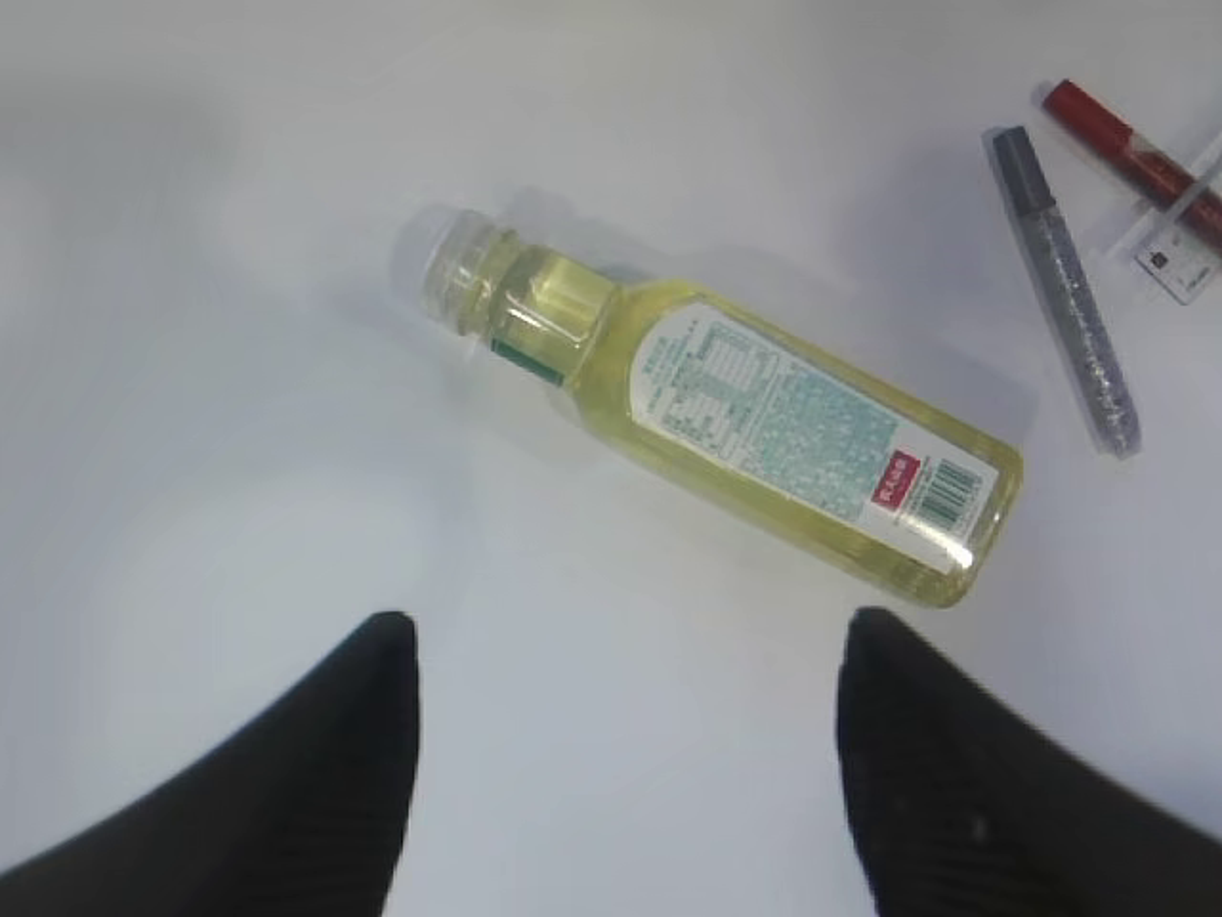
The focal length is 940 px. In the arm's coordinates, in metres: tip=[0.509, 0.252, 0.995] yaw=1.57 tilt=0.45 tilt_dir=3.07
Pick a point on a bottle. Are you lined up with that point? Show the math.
Bottle: pixel (745, 430)
Spot straight below the gripper: (595, 563)
Error right in the image ≈ 0.045 m
Error up in the image ≈ 0.045 m
Image right, in the arm's axes = (cos(yaw), sin(yaw)) = (cos(1.57), sin(1.57)) = (0.001, 1.000)
Image up, in the arm's axes = (-sin(yaw), cos(yaw)) = (-1.000, 0.001)
Move = error right × image right + error up × image up = 0.045 × (0.001, 1.000) + 0.045 × (-1.000, 0.001) = (-0.045, 0.045) m
New position = tip + move = (0.509, 0.252) + (-0.045, 0.045) = (0.464, 0.297) m
Distance to move = √((-0.045)² + 0.045²) = 0.064 m
Lined up (within 0.02 m)? 0.064 ≥ 0.02, so no
